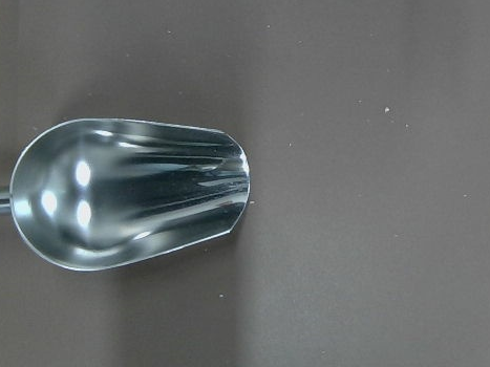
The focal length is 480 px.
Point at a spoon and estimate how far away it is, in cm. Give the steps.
Position in the image: (105, 194)
Endpoints: (100, 120), (100, 268)
Apparent size = 268 - 120 = 148 px
True size ≈ 9.6 cm
Depth = focal length * true size / apparent size = 480 * 9.6 / 148 = 31.1 cm
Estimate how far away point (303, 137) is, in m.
0.337
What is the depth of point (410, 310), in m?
0.340
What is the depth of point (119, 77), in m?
0.341
